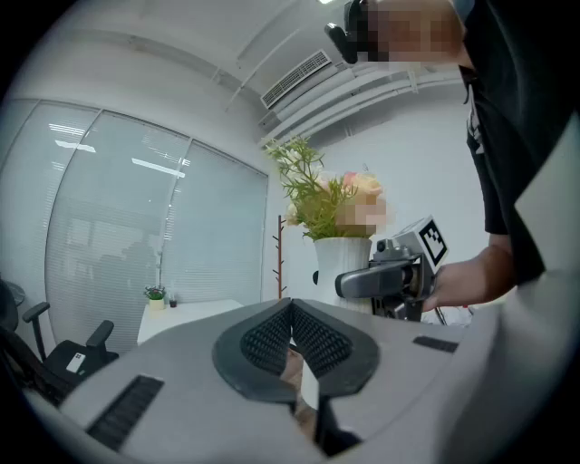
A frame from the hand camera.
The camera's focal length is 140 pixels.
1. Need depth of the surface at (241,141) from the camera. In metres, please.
1.62 meters
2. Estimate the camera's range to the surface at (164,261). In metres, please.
0.93 meters
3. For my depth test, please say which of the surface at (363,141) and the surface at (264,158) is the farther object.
the surface at (264,158)
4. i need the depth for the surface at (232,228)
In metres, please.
1.47 meters
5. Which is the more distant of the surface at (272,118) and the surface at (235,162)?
the surface at (272,118)
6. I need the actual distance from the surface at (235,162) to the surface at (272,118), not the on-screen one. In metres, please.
1.07 meters
